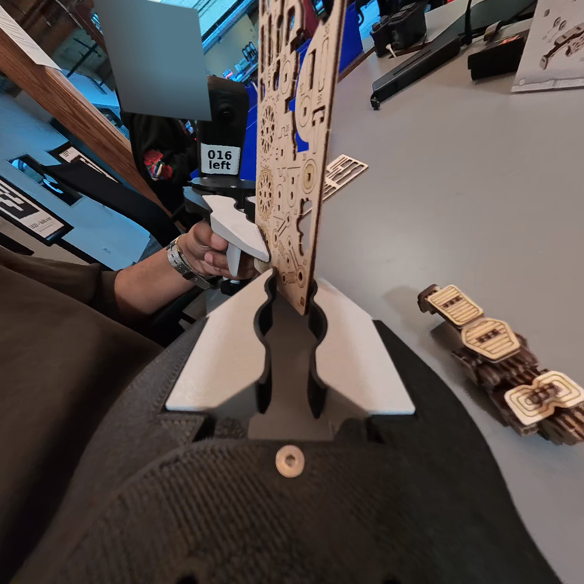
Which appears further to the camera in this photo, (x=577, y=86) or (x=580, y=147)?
(x=577, y=86)

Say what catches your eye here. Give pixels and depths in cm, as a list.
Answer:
- booklet (553, 47): 21.8 cm
- grey table (442, 205): 22.1 cm
- part-built wooden model (493, 354): 10.5 cm

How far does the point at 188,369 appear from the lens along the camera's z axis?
0.241 feet

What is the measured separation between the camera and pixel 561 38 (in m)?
0.211

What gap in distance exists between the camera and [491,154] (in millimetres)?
224

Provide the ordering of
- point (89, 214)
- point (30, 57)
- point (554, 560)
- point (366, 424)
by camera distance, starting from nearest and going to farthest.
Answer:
1. point (366, 424)
2. point (554, 560)
3. point (30, 57)
4. point (89, 214)

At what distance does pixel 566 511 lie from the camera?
3.75 inches

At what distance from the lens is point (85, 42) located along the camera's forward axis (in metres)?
4.664

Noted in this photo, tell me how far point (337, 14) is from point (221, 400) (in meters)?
0.129

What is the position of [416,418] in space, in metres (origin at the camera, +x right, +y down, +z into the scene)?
(0.031, 0.032, 0.062)

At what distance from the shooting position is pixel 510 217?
0.178m

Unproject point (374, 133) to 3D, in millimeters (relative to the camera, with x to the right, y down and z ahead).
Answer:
(128, -246, 381)

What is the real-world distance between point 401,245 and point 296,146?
0.142 metres

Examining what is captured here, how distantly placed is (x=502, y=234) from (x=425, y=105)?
282 millimetres

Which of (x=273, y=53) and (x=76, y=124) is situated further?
(x=76, y=124)

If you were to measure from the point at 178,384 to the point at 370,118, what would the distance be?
0.515 meters

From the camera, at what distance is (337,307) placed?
101mm

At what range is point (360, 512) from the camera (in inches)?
1.70
